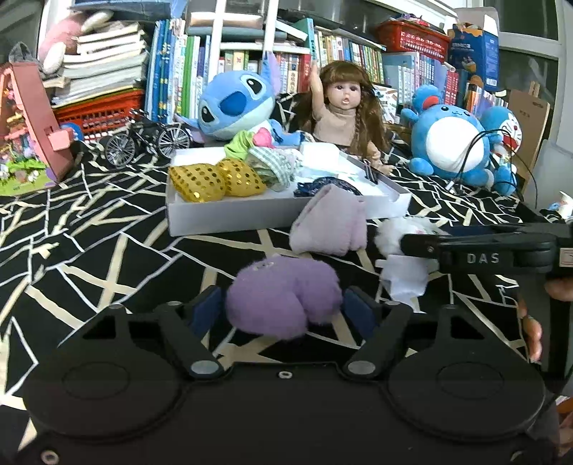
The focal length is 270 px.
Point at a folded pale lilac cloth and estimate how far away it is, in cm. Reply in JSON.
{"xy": [330, 225], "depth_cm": 22.7}
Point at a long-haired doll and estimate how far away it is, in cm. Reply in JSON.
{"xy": [343, 107], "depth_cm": 48.3}
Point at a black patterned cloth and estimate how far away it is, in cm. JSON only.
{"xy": [89, 250], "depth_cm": 21.2}
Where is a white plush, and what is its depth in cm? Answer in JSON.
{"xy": [398, 229], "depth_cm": 23.0}
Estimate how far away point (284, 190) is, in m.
0.368
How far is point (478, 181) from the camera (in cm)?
50.1
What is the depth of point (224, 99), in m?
0.406
